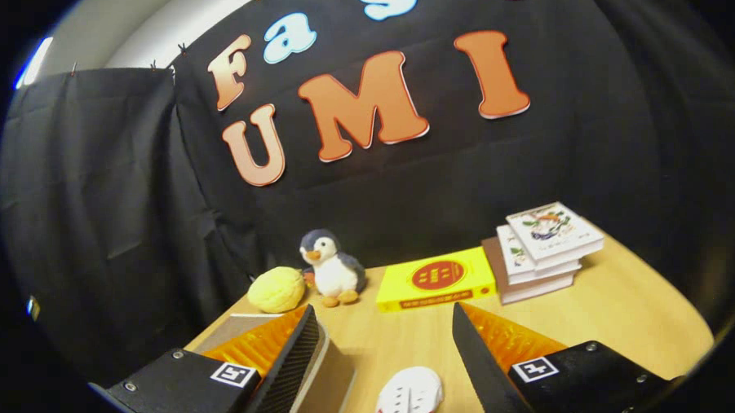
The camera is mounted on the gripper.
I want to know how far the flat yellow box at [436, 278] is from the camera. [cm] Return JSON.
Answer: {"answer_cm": 56.5}
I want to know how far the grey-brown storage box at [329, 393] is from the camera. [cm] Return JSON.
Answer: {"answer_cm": 29.8}
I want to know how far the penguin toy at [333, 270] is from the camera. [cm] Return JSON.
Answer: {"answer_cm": 64.6}
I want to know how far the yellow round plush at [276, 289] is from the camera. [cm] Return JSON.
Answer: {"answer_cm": 65.4}
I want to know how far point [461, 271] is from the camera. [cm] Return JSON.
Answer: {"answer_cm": 55.8}
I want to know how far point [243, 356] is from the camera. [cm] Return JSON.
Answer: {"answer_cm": 8.6}
